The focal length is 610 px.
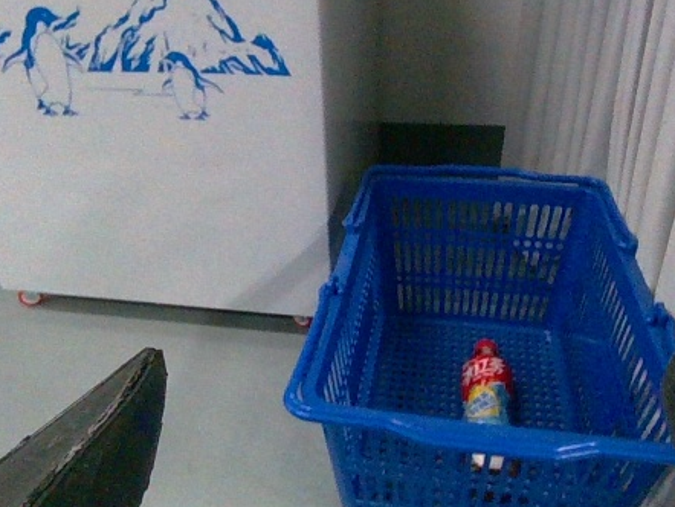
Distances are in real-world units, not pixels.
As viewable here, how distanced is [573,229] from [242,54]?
45.8cm

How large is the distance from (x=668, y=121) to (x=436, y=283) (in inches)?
15.48

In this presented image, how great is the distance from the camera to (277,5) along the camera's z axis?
631mm

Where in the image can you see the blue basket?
[480, 437]

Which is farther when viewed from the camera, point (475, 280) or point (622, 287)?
point (475, 280)

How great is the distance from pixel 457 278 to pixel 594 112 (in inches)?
11.39

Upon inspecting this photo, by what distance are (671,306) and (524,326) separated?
0.291 metres

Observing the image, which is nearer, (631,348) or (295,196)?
(631,348)

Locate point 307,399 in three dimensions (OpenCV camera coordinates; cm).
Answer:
(-2.4, 11.9, 50.2)

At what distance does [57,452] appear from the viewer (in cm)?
7.6

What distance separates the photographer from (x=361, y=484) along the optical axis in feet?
1.884

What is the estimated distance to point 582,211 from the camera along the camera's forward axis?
73.5 cm

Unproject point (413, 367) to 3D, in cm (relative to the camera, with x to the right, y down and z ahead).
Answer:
(10.2, 15.2, 81.4)

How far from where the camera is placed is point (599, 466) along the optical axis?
473mm

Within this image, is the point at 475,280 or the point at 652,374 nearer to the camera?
the point at 652,374

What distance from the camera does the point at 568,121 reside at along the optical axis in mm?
891

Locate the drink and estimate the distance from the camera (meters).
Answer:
[484, 387], 0.717 meters

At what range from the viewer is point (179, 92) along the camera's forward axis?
0.700 m

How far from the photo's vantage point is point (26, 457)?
2.96 inches
